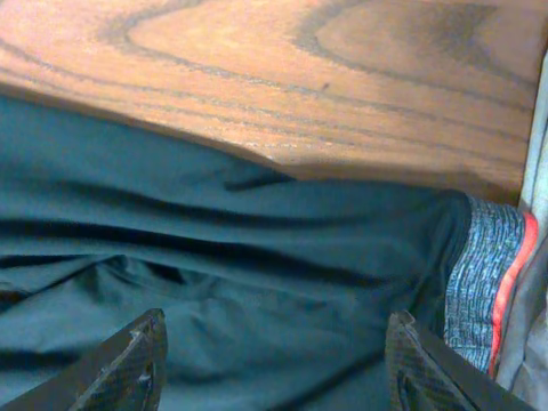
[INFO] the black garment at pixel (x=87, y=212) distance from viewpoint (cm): 26.3
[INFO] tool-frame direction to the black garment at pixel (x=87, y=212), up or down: down
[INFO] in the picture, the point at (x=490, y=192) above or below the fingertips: above
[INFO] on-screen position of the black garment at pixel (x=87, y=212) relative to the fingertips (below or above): above
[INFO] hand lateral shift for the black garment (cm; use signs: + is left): 13.7
